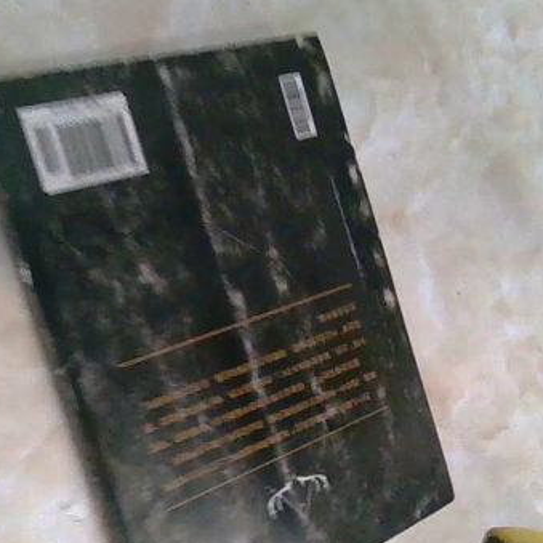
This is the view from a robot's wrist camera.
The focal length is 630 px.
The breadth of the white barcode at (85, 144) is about four centimetres.
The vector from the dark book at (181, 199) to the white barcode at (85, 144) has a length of four centimetres.
